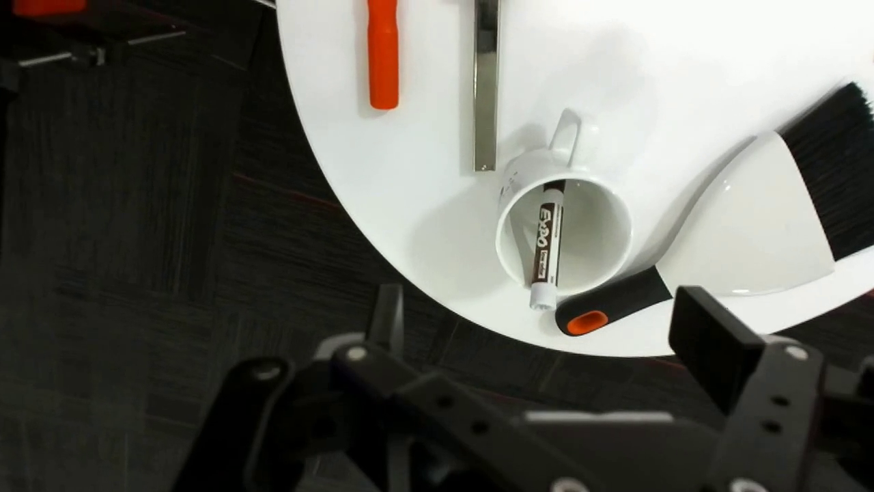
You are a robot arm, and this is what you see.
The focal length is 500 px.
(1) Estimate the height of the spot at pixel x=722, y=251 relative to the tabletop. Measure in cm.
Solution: 1.7
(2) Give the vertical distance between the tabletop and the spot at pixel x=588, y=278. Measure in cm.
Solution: 7.8
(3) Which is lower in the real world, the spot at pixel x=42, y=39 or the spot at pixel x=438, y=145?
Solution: spot at pixel x=438, y=145
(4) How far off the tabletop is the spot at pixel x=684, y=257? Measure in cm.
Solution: 1.6
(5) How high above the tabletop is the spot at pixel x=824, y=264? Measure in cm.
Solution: 2.1
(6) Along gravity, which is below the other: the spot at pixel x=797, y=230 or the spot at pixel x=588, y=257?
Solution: spot at pixel x=797, y=230
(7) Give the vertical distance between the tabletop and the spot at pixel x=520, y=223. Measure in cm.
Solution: 3.9
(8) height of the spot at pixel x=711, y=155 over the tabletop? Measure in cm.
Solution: 0.0
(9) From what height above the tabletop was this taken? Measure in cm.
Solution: 39.1
